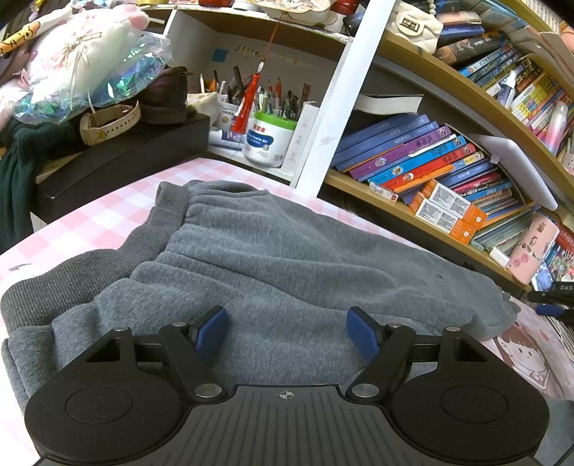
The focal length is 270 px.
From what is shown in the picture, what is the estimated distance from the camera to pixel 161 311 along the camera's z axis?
11.4 cm

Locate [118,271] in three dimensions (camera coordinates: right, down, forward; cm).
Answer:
(-9.6, 1.4, 13.0)

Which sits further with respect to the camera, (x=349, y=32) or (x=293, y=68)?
(x=293, y=68)

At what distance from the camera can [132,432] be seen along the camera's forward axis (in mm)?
39

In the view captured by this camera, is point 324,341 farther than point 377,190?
No

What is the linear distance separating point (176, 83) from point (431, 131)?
47.5 centimetres

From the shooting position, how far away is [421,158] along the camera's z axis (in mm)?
472

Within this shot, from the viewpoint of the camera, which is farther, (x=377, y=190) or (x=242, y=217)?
(x=377, y=190)

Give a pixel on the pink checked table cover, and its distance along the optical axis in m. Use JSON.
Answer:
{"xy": [108, 212], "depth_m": 0.217}

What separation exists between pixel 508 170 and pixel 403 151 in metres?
0.253

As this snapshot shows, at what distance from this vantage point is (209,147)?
520 millimetres

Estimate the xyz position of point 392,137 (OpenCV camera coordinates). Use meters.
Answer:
(0.208, -0.218, 0.471)

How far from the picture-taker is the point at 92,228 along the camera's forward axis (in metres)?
0.189

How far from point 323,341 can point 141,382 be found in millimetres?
101

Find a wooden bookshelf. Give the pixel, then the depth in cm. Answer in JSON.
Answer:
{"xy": [394, 207], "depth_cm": 46.7}

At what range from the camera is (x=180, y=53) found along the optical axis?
1.611ft

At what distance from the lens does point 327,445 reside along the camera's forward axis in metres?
0.042

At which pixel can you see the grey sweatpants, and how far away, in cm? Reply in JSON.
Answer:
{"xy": [273, 251], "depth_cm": 18.2}

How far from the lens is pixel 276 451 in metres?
0.041

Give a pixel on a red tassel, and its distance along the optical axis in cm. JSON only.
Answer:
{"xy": [248, 104], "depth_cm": 43.0}

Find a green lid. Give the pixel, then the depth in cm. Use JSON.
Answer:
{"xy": [276, 120], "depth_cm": 47.5}

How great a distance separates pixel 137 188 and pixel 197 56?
53.8cm
